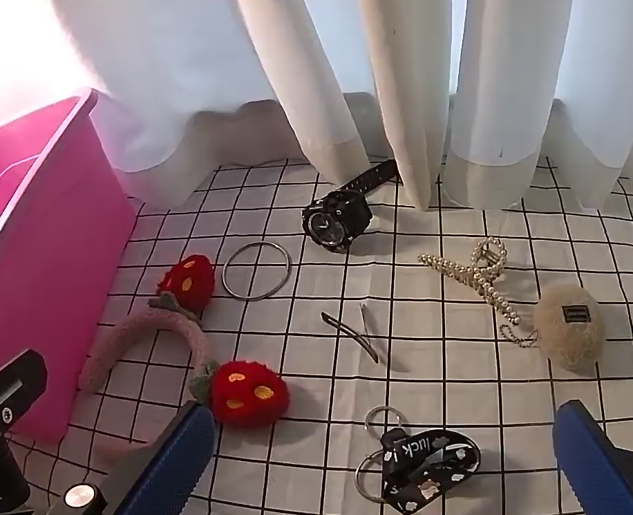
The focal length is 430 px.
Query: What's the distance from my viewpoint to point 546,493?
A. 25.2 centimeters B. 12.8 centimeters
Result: A.
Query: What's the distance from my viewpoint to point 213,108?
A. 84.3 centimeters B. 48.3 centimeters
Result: B.
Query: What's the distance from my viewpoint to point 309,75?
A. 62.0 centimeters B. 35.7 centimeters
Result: B.
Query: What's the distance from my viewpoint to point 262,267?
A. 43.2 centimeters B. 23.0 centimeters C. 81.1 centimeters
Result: A.
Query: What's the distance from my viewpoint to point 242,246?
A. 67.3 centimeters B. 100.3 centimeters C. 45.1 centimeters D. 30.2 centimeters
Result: C.
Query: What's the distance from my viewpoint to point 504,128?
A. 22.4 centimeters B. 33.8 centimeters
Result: B.
